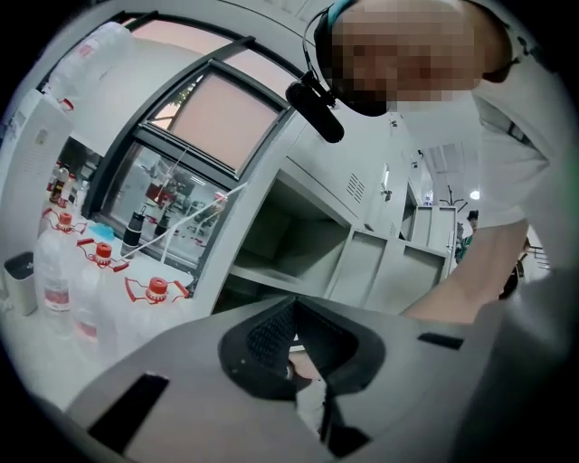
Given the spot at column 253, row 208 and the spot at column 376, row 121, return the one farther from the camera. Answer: The spot at column 376, row 121
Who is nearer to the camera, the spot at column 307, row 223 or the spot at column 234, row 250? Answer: The spot at column 234, row 250
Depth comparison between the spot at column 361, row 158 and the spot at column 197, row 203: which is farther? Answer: The spot at column 197, row 203
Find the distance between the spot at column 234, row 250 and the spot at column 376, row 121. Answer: Roughly 67.9 centimeters
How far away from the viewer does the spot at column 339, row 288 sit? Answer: Roughly 32.5 centimeters
